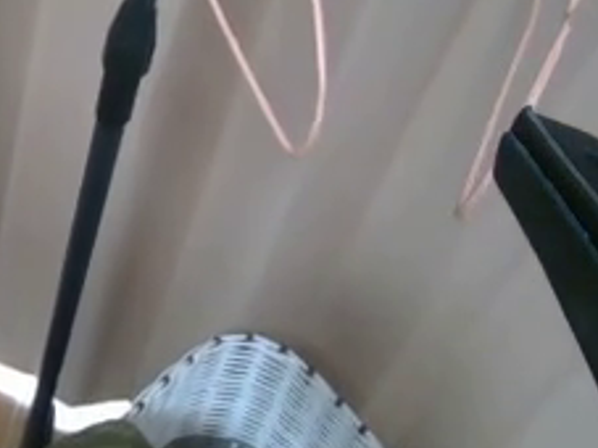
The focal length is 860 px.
**Estimate the camera's range to the surface at (x=483, y=301). Use millimetres. No need to be exact. Digits only.**
1133

**Range to the surface at (x=351, y=341)? Use millimetres. No need to be exact. Digits only.**
1189

**What is the distance between the camera and the surface at (x=251, y=151)? Use millimetres. No need to be exact. Digits only.**
919

**How far back from the lens is the surface at (x=235, y=259)? Use millimetres. No need to be exact. Digits only.**
1051

**Figure out whether the surface at (x=259, y=301) or the surface at (x=338, y=56) is nearer the camera.**
surface at (x=338, y=56)

